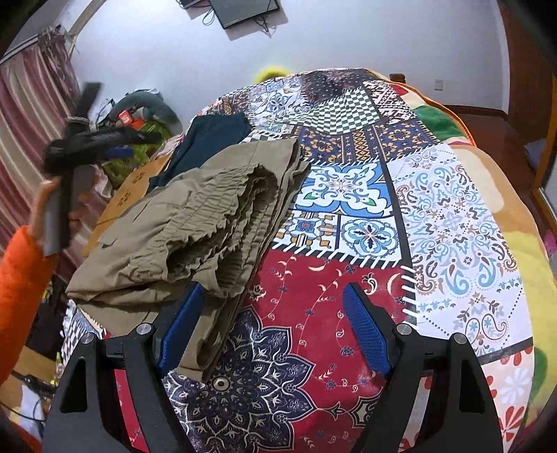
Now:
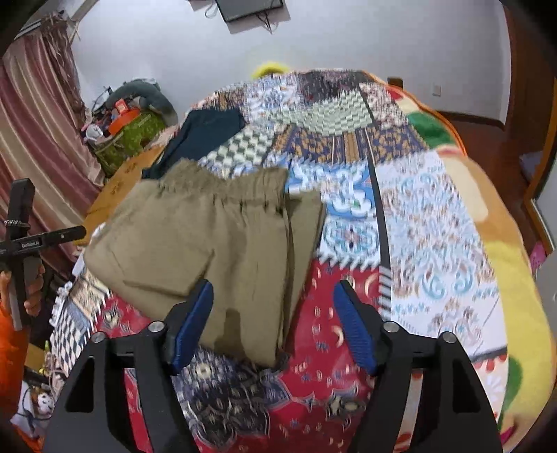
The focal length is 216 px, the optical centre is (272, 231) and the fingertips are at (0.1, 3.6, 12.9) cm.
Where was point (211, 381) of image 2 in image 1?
[230, 394]
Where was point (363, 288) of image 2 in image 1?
[385, 287]
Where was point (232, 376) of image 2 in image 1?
[252, 389]
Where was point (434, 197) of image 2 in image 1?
[450, 190]
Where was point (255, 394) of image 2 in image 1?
[278, 407]
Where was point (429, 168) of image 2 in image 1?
[441, 161]
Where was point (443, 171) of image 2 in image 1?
[456, 163]
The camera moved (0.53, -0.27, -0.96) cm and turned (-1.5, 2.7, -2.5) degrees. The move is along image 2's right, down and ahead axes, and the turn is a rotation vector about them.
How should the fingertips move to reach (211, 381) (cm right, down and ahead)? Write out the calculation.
In image 1: (230, 394)
Lens distortion: too large to triangulate
Depth ≈ 11.6 cm
Right of the camera ≈ -4.1 cm
Down from the camera ≈ 10.2 cm
From the fingertips = (right, down, depth) − fingertips = (-4.1, 10.2, 11.6) − (0.1, 3.6, 12.9) = (-4.2, 6.6, -1.3) cm
Would the fingertips close on that exact spot? no
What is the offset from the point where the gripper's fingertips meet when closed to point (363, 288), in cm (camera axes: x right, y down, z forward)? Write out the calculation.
In image 1: (385, 287)
Lens distortion: too large to triangulate
Depth ≈ 17.1 cm
Right of the camera ≈ 7.9 cm
Down from the camera ≈ 5.0 cm
From the fingertips = (right, down, depth) − fingertips = (7.9, 5.0, 17.1) − (0.1, 3.6, 12.9) = (7.8, 1.4, 4.2) cm
Would the fingertips close on that exact spot? no
